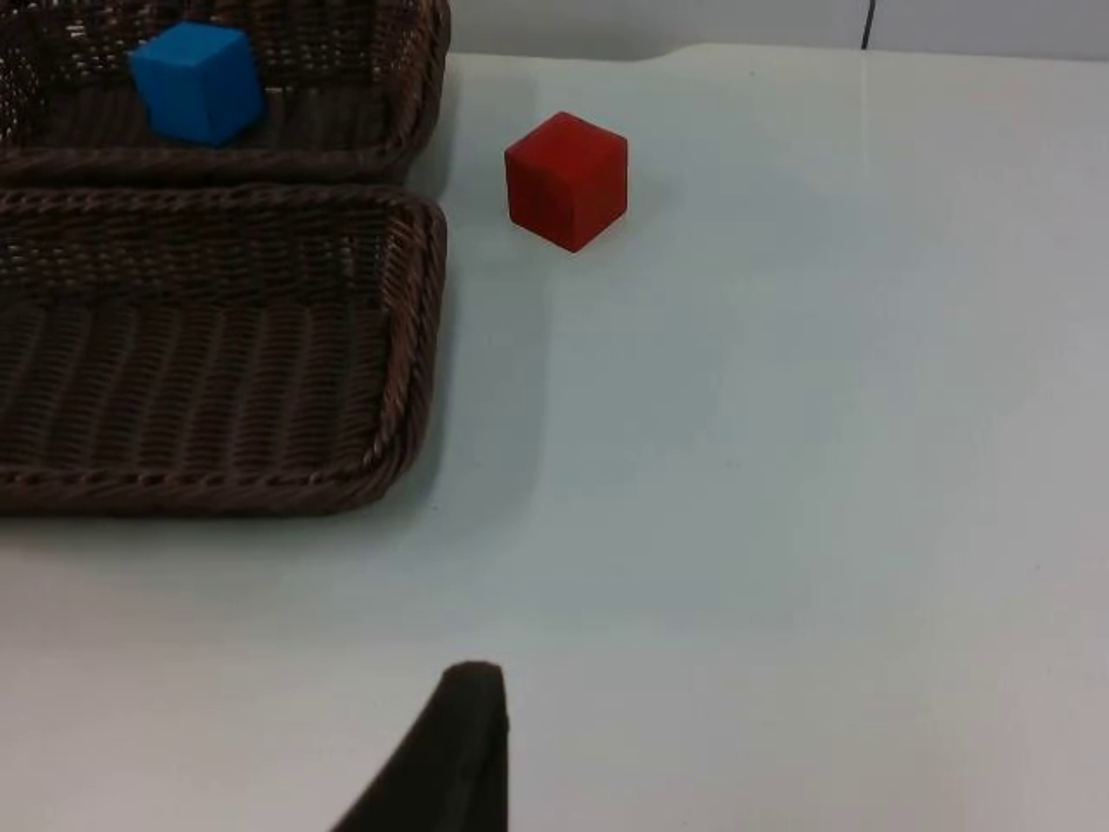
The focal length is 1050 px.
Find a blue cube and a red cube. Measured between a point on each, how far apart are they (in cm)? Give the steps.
Blue cube: pixel (194, 73), depth ≈ 59.9 cm
Red cube: pixel (567, 169), depth ≈ 56.4 cm
Gap in the image plane ≈ 21.8 cm
Depth gap = 59.9 - 56.4 = 3.5 cm
Distance = √(gap in the image plane² + depth gap²) = √(21.8² + 3.5²) = 22.1 cm
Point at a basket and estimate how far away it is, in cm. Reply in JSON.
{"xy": [217, 351], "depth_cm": 53.5}
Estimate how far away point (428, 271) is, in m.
0.491
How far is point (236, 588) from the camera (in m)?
0.458
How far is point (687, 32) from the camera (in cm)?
72.5
